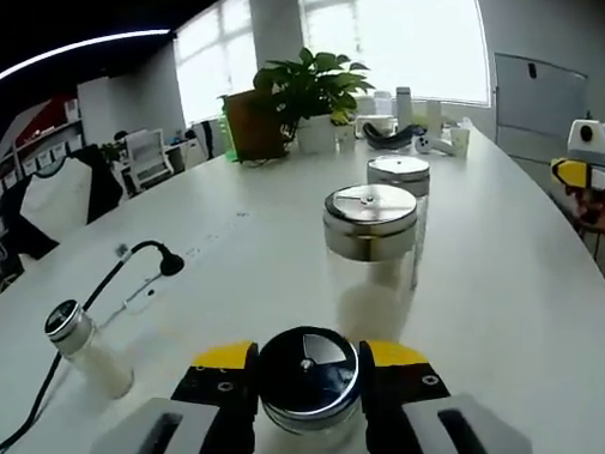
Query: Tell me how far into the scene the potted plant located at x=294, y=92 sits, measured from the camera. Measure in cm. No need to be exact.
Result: 72cm.
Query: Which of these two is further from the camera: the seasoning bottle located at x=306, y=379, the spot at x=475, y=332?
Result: The spot at x=475, y=332.
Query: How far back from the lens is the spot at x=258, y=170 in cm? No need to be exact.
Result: 73cm.
